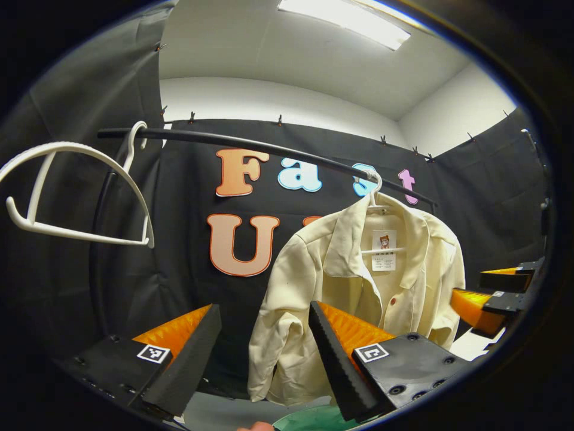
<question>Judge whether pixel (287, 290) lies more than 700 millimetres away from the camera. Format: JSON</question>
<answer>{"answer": false}</answer>
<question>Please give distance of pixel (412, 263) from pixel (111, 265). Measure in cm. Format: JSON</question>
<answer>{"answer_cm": 92.5}</answer>
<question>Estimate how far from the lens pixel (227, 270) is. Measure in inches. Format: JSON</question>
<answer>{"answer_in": 31.3}</answer>
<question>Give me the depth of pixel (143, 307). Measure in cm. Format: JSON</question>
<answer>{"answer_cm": 54.2}</answer>
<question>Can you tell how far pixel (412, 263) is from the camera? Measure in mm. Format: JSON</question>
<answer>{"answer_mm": 314}</answer>
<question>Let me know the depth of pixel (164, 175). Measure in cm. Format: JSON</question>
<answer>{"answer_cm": 83.3}</answer>
